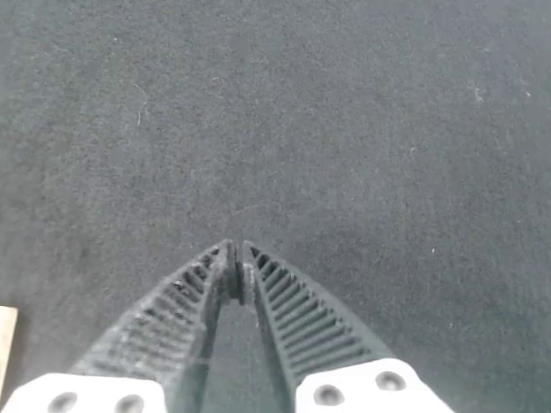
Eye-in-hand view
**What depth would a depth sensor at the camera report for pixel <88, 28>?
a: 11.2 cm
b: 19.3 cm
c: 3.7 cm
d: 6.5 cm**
b

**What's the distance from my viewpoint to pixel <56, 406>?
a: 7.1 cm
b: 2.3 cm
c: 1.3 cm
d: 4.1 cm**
a

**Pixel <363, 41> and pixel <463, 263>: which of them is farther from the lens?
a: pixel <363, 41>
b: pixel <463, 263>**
a

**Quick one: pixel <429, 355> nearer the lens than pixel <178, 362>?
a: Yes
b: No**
b

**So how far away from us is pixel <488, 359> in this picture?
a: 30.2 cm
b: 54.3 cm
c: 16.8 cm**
c

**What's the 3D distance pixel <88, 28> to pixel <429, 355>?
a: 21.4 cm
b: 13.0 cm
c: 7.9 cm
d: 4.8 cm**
a

